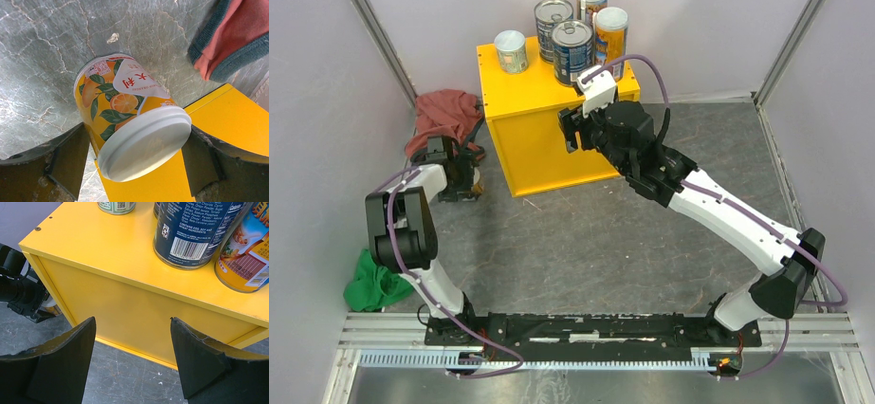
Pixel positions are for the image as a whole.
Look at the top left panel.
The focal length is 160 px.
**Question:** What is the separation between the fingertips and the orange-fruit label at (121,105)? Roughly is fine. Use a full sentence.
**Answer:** Measured from the fingertips, the orange-fruit label at (121,105) is 6 centimeters away.

